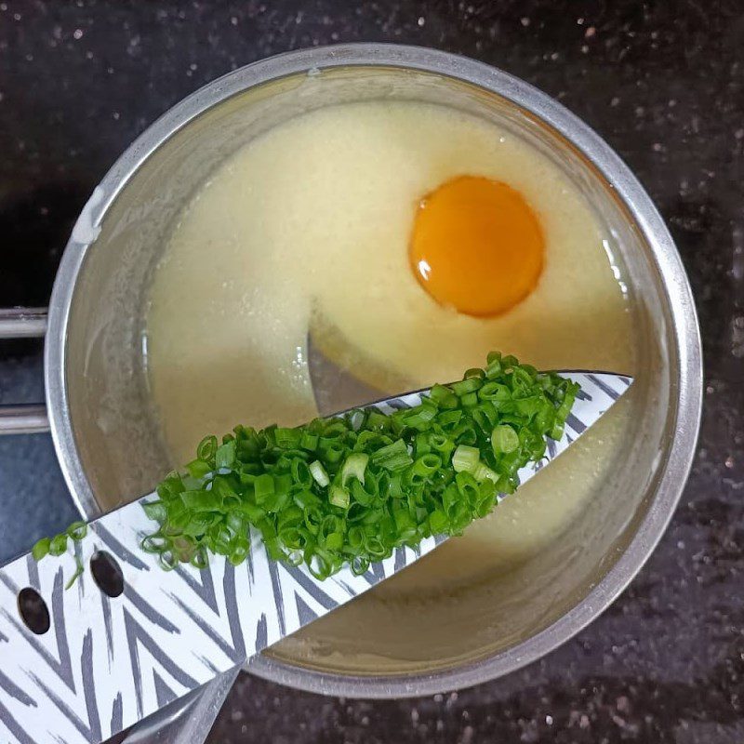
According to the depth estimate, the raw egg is 13 inches from the camera.
